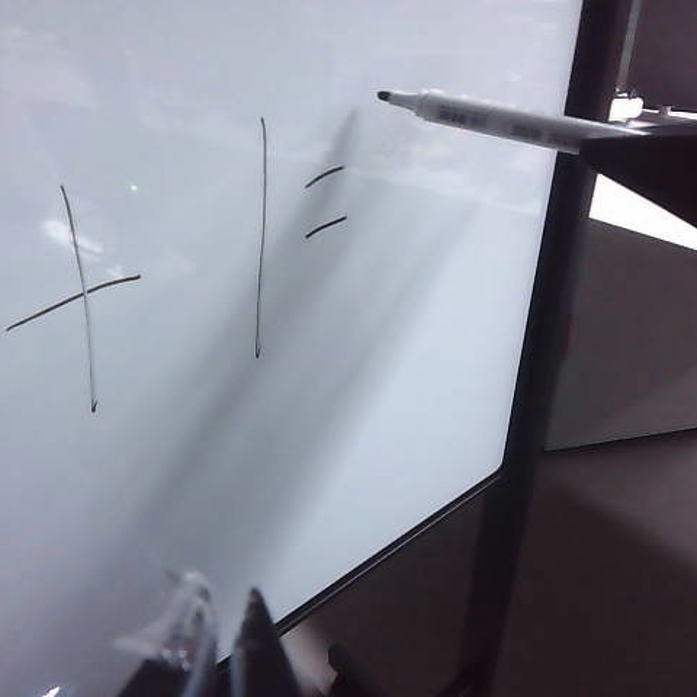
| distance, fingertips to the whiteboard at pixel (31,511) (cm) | 24.8 |
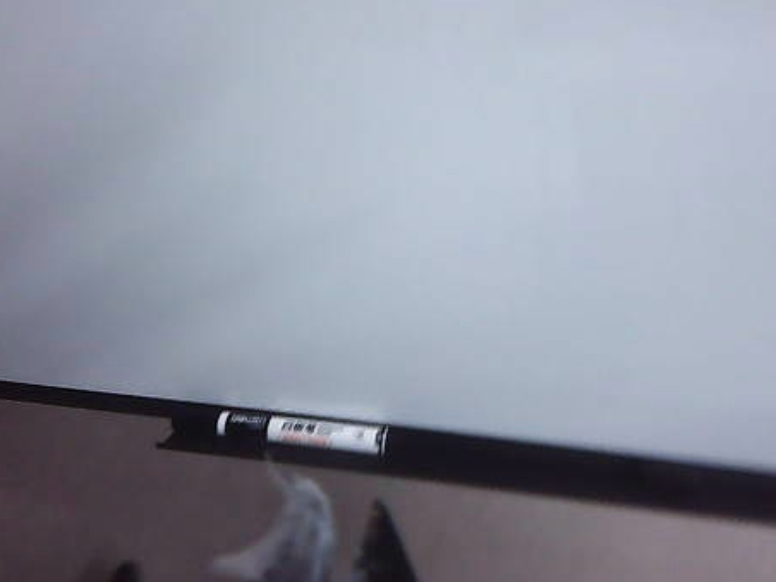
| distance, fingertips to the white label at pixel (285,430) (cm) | 40.6 |
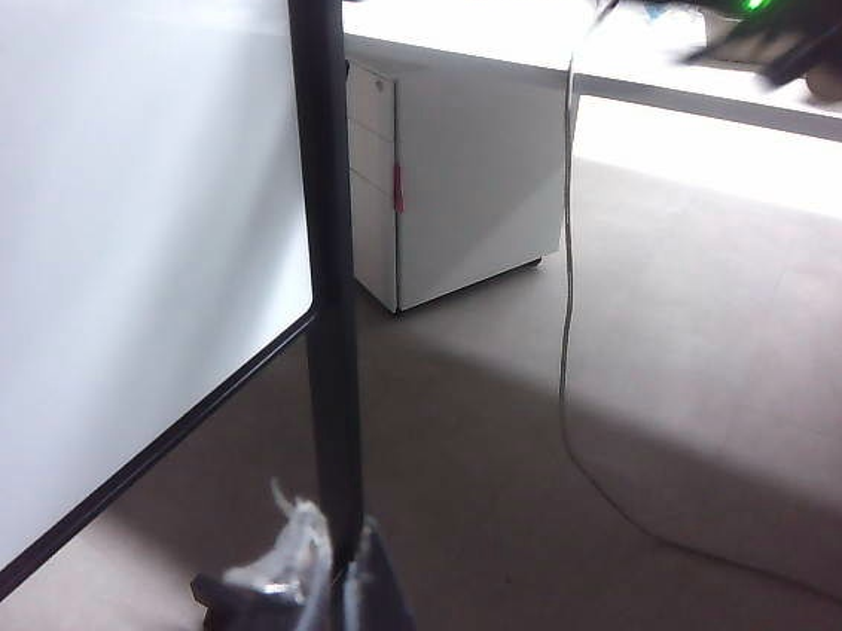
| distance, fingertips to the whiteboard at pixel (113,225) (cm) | 28.4 |
